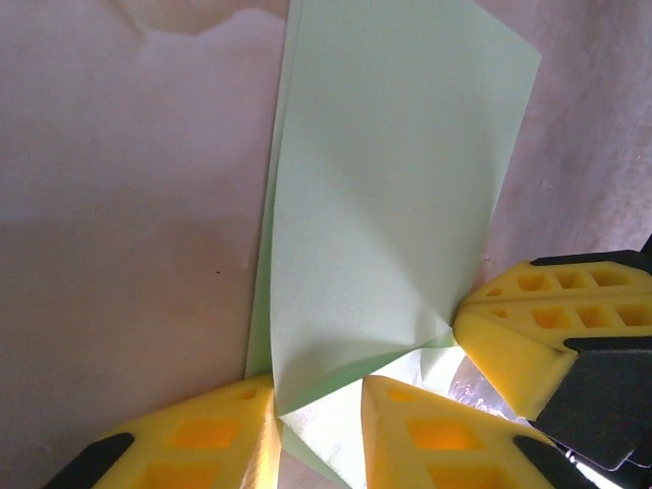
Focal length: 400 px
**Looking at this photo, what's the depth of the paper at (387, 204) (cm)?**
10.2 centimetres

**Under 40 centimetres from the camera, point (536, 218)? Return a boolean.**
true

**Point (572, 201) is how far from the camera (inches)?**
7.9 inches

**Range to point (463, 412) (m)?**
0.072 metres

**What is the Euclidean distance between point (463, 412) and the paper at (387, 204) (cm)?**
5.1 centimetres

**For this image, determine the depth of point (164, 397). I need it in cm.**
7.6 centimetres

